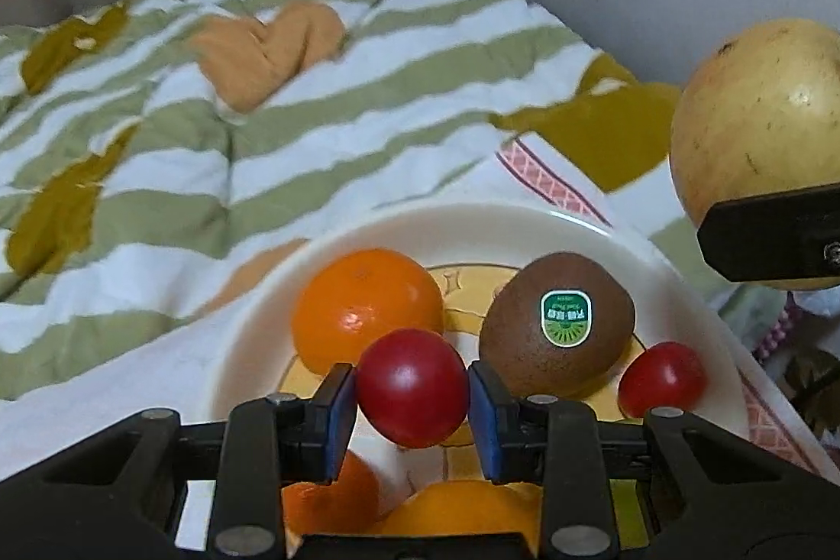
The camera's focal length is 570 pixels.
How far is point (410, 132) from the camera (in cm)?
60.5
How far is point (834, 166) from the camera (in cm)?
9.6
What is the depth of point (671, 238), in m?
0.413
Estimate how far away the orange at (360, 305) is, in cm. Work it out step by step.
Physical span ≈ 5.7 cm
Opposite edges: (291, 330), (434, 279)
Span in pixels = √((434 - 291)² + (330 - 279)²) = 152 px
Distance from the camera = focal length × physical span / span in pixels = 570 × 5.7 / 152 = 21.4 cm
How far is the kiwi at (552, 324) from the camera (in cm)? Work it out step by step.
Physical span ≈ 4.9 cm
Opposite edges: (508, 281), (602, 374)
Span in pixels = √((602 - 508)² + (374 - 281)²) = 132 px
Distance from the camera = focal length × physical span / span in pixels = 570 × 4.9 / 132 = 21.2 cm
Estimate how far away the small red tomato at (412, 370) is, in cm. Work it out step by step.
Physical span ≈ 3.1 cm
Opposite edges: (412, 328), (412, 448)
Span in pixels = 448 - 328 = 120 px
Distance from the camera = focal length × physical span / span in pixels = 570 × 3.1 / 120 = 14.7 cm
